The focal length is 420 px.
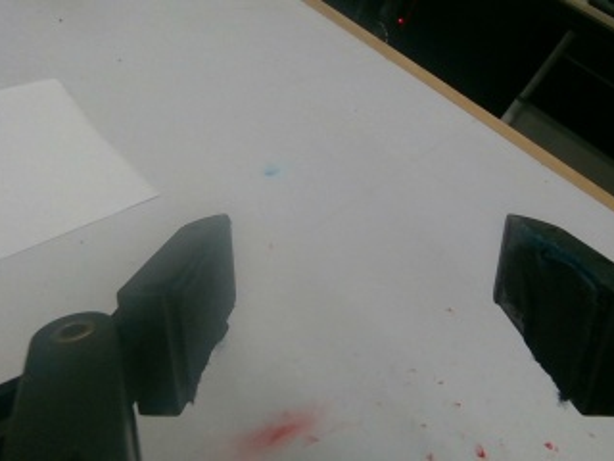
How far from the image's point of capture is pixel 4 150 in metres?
0.201

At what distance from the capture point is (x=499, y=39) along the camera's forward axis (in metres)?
1.596

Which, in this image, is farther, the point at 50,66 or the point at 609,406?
the point at 50,66

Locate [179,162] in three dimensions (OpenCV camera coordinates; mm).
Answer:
(-69, -38, 233)

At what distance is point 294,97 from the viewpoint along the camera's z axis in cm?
32.7

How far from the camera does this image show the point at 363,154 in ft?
0.985

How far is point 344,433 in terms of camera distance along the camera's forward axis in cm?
15.8

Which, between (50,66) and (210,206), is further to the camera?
(50,66)

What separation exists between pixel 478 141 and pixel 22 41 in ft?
1.169

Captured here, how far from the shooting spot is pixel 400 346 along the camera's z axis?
0.194 meters

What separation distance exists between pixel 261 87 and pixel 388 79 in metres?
0.154

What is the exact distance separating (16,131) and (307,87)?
207 millimetres

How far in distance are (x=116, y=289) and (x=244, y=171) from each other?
10.2 centimetres

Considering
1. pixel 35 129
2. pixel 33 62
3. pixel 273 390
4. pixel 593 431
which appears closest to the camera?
pixel 273 390

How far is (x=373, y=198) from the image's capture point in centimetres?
26.7

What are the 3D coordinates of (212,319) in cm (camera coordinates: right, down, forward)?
(-1.9, 1.8, 8.6)

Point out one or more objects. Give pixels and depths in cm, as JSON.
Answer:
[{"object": "bare sheet", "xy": [23, 179], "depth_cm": 19.3}]

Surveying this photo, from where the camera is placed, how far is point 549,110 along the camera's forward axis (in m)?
1.455
